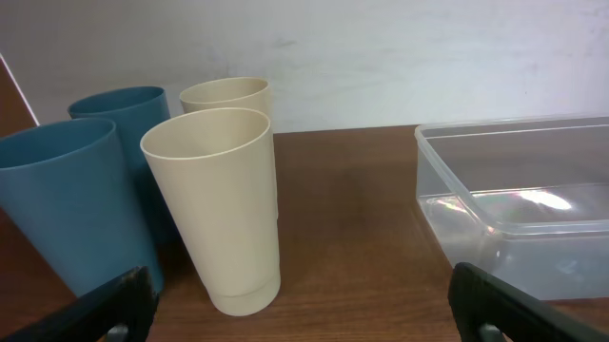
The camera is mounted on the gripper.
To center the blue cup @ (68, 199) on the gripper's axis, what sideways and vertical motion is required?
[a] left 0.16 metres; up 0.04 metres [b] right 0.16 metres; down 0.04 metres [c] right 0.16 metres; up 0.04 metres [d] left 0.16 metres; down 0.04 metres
d
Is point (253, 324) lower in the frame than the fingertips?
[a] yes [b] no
a
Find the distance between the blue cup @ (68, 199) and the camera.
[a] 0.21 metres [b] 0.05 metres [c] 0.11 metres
a
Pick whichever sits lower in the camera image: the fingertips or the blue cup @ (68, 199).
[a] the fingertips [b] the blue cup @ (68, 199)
a
